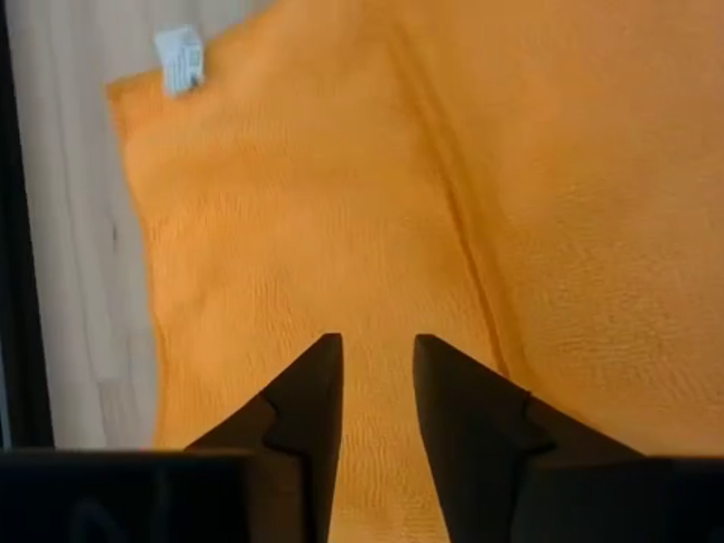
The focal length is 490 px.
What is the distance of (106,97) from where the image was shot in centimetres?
21.8

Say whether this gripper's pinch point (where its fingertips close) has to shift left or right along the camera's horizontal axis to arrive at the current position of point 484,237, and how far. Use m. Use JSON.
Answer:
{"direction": "right", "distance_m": 0.029}

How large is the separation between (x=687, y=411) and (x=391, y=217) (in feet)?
0.30

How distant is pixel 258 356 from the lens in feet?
0.58

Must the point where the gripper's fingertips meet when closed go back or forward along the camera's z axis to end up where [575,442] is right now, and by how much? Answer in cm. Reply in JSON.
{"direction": "back", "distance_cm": 4.8}

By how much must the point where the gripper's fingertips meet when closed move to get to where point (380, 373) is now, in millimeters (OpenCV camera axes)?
(0, 12, 45)

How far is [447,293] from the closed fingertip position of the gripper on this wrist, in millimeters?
43

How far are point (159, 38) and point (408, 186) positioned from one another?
0.13 metres

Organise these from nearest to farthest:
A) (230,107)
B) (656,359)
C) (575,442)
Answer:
(575,442) → (656,359) → (230,107)

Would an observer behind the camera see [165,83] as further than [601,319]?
Yes

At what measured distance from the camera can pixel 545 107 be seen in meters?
0.14

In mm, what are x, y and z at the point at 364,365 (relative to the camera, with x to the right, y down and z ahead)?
(1, 30, 157)

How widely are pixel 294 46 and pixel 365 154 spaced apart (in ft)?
0.17

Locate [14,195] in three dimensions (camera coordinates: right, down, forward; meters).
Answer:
(-0.180, -0.039, 0.244)

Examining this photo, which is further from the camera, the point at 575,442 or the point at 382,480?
the point at 382,480

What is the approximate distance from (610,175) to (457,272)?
47 mm

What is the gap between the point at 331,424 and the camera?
85 millimetres

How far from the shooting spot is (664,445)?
0.12 meters

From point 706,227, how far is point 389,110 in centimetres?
9.2

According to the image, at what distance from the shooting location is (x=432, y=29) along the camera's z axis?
0.490ft

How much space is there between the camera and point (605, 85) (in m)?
0.13

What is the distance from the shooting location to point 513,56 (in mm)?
139

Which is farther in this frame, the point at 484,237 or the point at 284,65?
the point at 284,65

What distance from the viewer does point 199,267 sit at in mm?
190

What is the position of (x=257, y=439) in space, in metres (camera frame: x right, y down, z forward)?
(-0.013, 0.021, 0.061)

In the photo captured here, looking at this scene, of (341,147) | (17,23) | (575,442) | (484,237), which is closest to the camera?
(575,442)

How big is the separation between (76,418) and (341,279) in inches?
6.15
